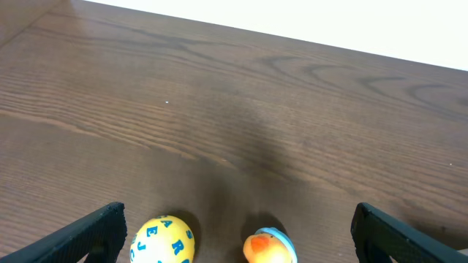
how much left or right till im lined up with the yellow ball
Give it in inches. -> left by 2.8
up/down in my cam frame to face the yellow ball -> down
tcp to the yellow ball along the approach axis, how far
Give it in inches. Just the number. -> 3.5
